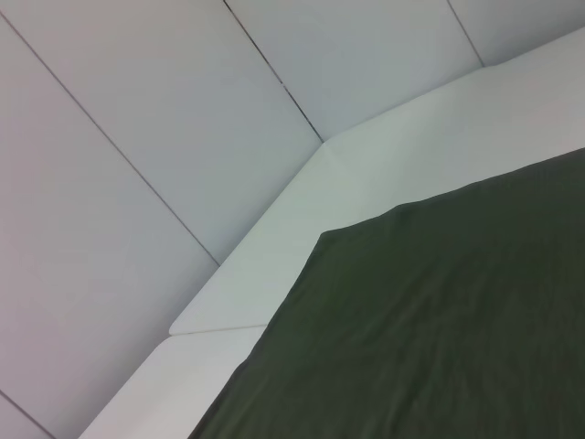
- From the camera, how far is the wall at (137,137)?
- Around 964 mm.
- From where the camera stands, is the surface at (187,188) or the surface at (67,330) closer?
- The surface at (67,330).
- The surface at (462,66) or the surface at (292,364): which one is farther away from the camera?
- The surface at (462,66).
- i need the depth for the surface at (311,401)
- Around 509 mm.
- the depth at the surface at (382,35)?
- Around 994 mm.
